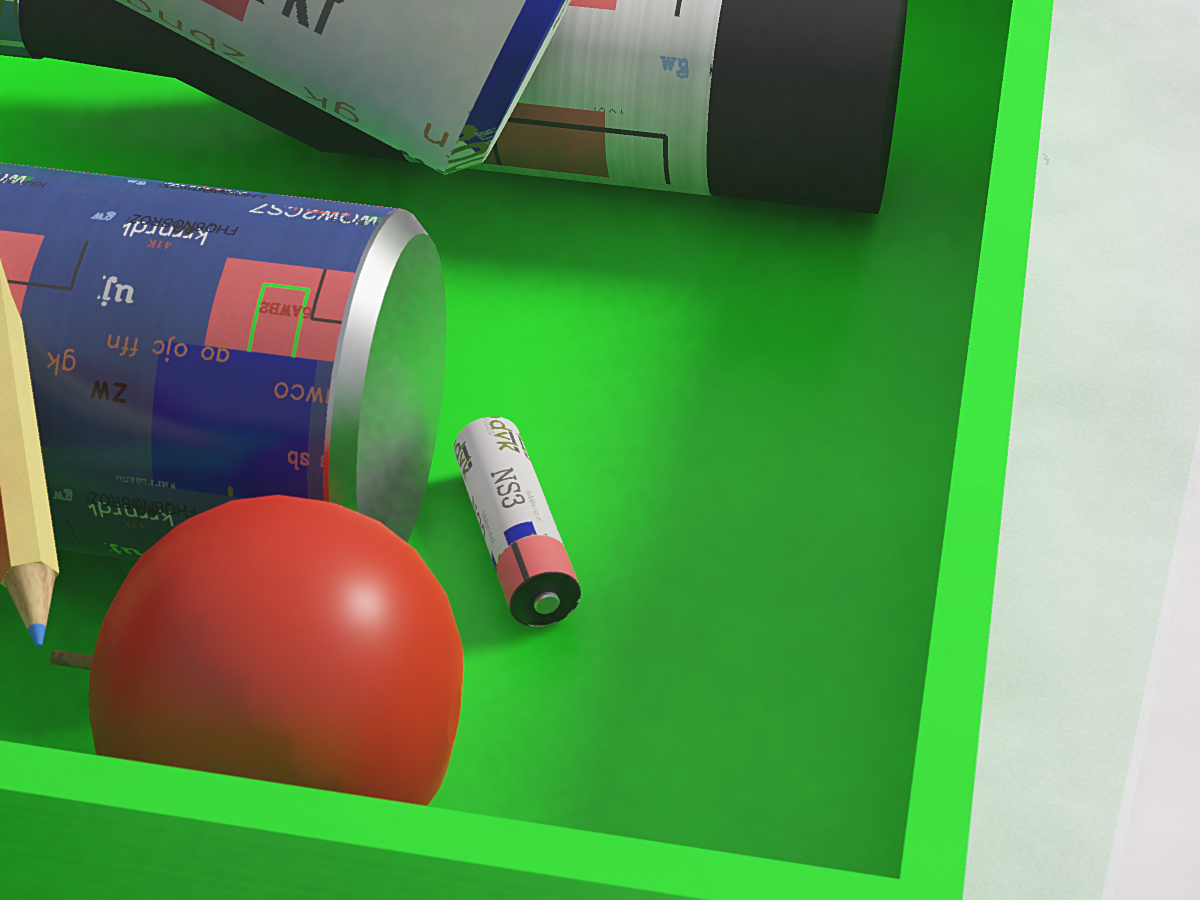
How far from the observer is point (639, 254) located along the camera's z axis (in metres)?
0.557

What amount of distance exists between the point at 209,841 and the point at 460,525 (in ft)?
0.529

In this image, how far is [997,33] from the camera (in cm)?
63.9

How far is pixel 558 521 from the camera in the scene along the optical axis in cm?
48.3

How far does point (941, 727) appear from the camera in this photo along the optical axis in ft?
1.112

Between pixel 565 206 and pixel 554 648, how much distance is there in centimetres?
15.4

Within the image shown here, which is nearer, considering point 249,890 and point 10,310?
point 249,890

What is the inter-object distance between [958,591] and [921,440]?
0.476 feet

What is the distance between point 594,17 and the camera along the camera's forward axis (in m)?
0.539

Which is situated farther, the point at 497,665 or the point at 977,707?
the point at 497,665

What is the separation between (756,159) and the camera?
54.3 centimetres

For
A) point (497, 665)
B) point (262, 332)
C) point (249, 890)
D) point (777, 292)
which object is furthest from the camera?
point (777, 292)

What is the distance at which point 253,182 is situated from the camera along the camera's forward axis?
58.0 cm

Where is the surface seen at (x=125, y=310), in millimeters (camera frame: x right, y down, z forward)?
(-86, -25, 424)

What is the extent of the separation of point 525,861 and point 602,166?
267 mm

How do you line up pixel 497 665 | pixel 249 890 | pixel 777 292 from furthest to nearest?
pixel 777 292 → pixel 497 665 → pixel 249 890

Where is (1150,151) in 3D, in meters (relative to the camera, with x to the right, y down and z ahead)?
(0.140, -0.076, 0.599)

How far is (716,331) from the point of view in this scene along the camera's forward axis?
53.3 cm

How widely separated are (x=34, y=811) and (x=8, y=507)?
0.259 feet

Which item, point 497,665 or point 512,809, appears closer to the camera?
point 512,809

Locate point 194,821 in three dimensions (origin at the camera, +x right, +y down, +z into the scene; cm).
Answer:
(-5.6, 5.1, 32.5)

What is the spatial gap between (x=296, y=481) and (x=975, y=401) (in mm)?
121

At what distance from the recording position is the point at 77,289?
0.427 metres
